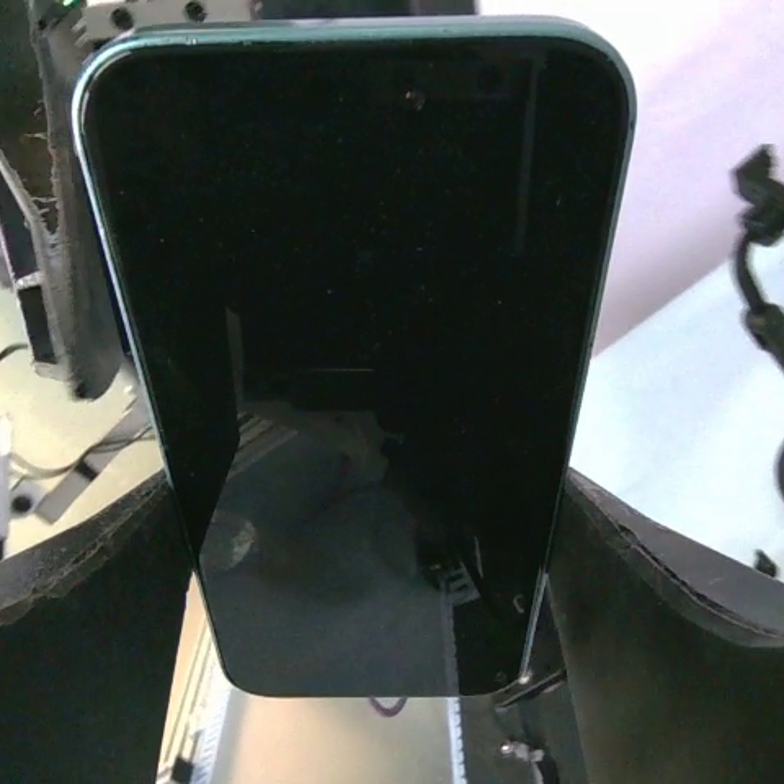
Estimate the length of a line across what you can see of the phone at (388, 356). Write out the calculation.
True size ≈ 6.7 cm
Edge pixels: (136, 356), (587, 356)
Apparent size = 587 - 136 = 451 px
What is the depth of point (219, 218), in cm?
9.1
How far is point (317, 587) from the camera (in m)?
0.14
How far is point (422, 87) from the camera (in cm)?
8.1
